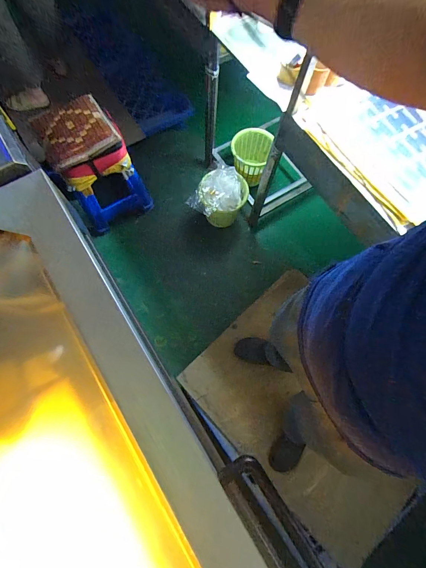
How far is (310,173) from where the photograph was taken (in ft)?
3.314

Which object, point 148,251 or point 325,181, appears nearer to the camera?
point 325,181

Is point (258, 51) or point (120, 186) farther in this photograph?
point (120, 186)

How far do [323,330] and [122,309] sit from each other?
0.323 m

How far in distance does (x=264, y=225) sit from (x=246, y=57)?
825 millimetres

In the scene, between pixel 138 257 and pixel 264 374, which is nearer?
pixel 264 374

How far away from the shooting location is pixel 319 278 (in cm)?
54.5

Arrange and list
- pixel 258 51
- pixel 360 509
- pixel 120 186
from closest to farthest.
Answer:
pixel 258 51 → pixel 360 509 → pixel 120 186

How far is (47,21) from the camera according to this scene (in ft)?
4.834

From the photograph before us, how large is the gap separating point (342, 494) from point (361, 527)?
0.110 meters

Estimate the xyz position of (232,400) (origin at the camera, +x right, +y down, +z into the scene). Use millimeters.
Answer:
(84, 514, 1240)

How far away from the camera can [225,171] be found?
1.435 meters

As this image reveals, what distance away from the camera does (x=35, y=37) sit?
58.08 inches

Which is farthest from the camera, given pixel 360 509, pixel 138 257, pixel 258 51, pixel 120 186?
pixel 138 257

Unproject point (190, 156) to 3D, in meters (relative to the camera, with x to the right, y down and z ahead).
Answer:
(-0.139, -0.789, 1.746)

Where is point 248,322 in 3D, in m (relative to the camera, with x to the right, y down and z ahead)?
(0.174, 0.185, 1.370)

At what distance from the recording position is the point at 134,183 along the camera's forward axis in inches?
57.14

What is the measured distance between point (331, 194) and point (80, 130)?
1.038 meters

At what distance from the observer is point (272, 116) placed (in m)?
1.610

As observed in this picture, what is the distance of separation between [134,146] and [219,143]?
1.821 ft

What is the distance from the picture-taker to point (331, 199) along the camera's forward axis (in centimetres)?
98.1

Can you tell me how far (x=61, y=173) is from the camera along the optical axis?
3.904 ft

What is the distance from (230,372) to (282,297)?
1.448 ft
